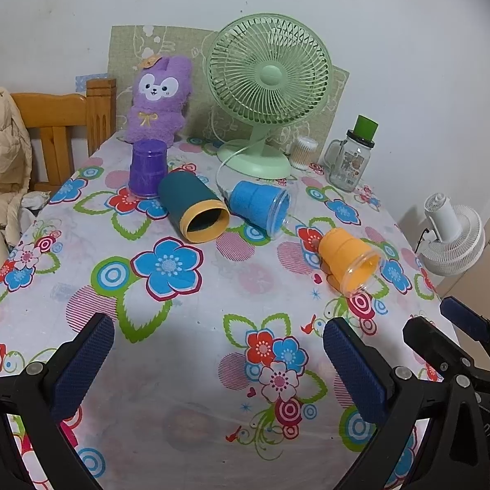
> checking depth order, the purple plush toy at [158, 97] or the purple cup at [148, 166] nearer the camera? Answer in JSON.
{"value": "purple cup"}
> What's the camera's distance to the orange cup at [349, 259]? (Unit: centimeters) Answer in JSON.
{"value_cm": 28}
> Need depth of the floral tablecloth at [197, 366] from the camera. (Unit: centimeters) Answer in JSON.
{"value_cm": 21}
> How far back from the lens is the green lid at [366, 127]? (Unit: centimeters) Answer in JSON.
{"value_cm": 45}
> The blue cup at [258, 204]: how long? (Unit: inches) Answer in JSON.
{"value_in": 3}
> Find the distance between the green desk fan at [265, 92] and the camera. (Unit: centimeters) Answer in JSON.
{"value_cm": 35}
